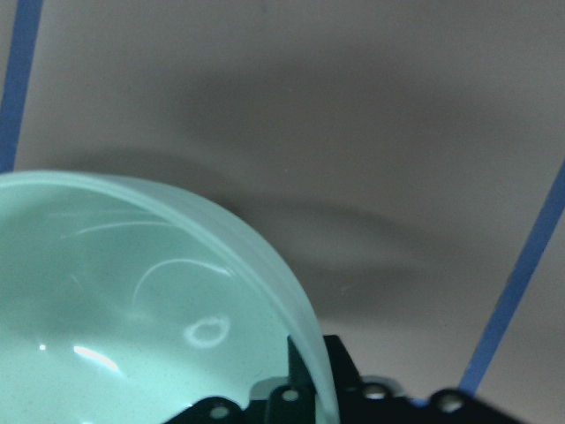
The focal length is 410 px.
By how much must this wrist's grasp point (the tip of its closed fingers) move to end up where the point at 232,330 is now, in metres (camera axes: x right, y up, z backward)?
(-0.036, 0.005, -0.024)

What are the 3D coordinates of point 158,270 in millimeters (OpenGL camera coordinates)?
(-56, -25, -182)

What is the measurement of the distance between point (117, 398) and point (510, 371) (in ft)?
0.605

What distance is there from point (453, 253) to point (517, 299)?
0.127ft

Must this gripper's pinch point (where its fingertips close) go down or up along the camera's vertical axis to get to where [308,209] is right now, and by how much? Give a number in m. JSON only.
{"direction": "up", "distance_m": 0.059}

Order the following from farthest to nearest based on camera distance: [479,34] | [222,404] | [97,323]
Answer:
[97,323] → [479,34] → [222,404]

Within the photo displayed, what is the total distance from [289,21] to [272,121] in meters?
0.039

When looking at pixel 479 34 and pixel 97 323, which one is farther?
pixel 97 323

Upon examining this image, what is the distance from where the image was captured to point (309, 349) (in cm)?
13.3

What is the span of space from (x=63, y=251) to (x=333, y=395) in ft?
0.417

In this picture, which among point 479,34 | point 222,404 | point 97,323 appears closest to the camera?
point 222,404

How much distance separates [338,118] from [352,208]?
0.039 meters

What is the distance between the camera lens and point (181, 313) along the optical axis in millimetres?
186

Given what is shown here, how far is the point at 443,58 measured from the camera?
166 mm

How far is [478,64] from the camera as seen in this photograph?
16.6cm

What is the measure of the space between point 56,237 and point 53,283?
2.2 centimetres

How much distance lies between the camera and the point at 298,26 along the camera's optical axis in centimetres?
16.3

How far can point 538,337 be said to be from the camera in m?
0.192

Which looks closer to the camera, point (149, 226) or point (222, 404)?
point (222, 404)

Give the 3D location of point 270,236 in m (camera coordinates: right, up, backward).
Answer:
(-0.006, -0.010, -0.182)

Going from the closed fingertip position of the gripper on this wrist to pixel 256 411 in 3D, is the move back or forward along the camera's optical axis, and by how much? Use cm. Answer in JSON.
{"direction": "back", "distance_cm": 4.7}

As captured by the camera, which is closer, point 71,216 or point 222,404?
point 222,404

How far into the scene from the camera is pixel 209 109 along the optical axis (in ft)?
0.558

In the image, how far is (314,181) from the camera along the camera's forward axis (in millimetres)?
177

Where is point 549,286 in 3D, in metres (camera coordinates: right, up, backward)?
(0.121, -0.033, -0.186)

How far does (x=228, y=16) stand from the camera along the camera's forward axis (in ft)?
0.533

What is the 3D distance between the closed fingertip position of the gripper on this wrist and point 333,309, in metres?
0.034
